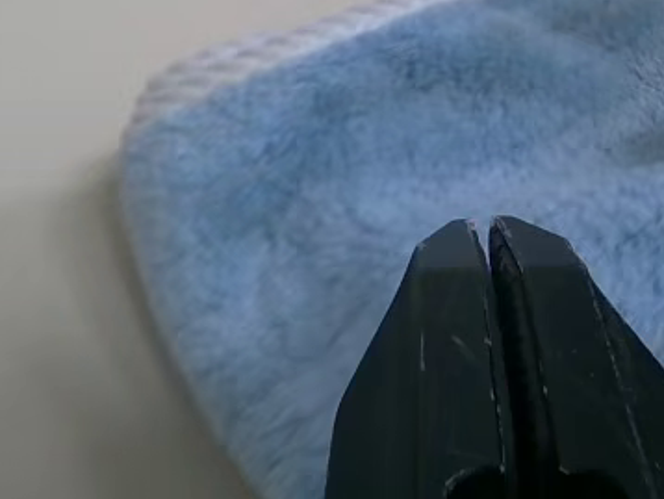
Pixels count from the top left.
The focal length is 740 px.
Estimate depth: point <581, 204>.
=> Close to 14.4cm.
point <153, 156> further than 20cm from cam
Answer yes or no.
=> no
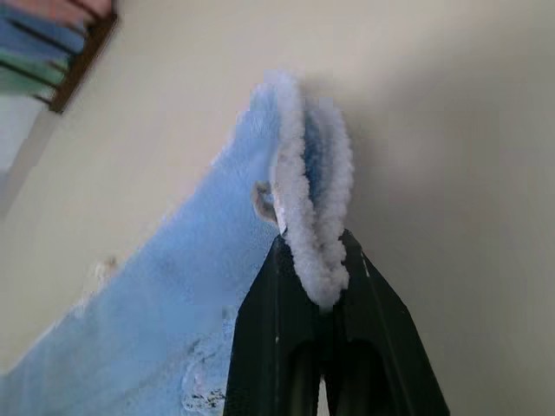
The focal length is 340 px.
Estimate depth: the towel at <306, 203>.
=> Close to 7.4cm.
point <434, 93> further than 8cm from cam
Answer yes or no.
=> yes
